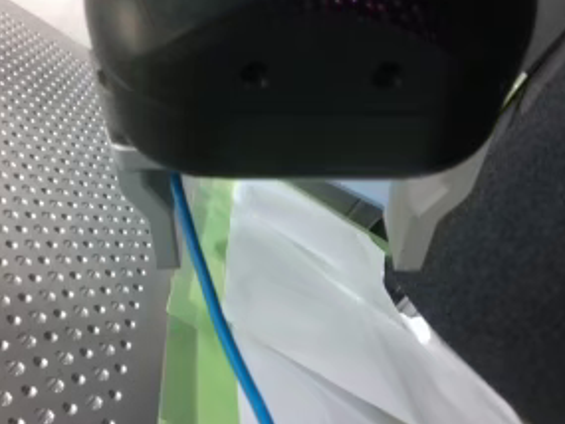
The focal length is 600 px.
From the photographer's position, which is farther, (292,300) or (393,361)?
(393,361)

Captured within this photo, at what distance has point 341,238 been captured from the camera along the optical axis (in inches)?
31.56

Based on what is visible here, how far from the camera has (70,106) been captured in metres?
0.57

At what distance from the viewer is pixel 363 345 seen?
0.57m

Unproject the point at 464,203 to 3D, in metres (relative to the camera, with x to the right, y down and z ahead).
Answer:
(0.238, -0.012, 0.809)

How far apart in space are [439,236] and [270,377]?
1.539 feet

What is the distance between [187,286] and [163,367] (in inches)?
3.80

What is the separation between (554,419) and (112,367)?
501mm

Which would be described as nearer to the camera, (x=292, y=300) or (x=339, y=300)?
(x=292, y=300)

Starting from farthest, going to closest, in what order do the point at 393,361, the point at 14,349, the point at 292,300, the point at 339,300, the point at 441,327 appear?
1. the point at 441,327
2. the point at 339,300
3. the point at 393,361
4. the point at 292,300
5. the point at 14,349

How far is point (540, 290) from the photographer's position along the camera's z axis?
26.31 inches

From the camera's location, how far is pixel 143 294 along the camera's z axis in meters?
0.38

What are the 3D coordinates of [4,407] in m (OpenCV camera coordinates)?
(-0.117, 0.083, 0.248)

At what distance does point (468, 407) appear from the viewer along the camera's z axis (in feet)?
2.00

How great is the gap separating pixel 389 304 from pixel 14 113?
1.624 ft

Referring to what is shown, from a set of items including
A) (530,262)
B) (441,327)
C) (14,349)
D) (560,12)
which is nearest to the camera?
(14,349)

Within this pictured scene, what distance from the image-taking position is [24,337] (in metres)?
0.29

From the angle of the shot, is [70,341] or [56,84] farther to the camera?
[56,84]

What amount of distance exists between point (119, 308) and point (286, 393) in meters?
0.12

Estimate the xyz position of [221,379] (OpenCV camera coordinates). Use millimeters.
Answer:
(-37, 101, 359)

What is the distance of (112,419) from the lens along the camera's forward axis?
11.01 inches

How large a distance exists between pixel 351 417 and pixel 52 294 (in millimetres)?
228

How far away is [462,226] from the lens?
779 millimetres
